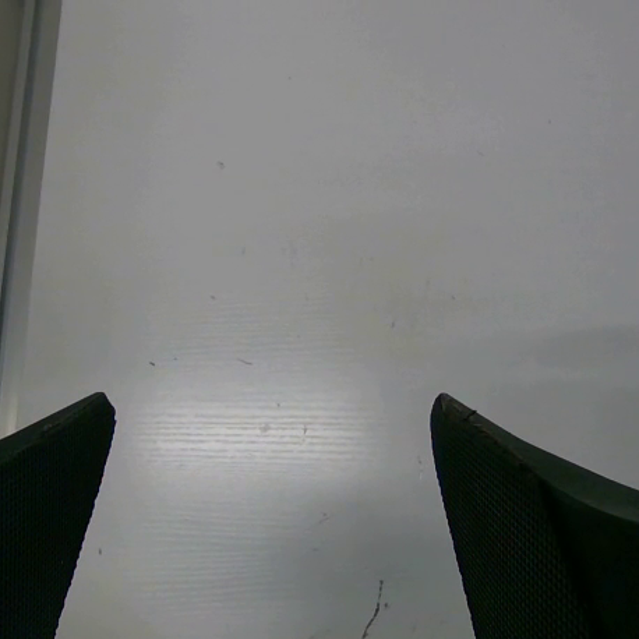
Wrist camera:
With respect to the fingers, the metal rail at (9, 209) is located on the left.
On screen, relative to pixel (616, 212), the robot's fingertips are lower.
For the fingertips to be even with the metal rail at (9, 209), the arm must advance 31.2 cm.
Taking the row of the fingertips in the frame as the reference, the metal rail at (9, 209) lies above it.
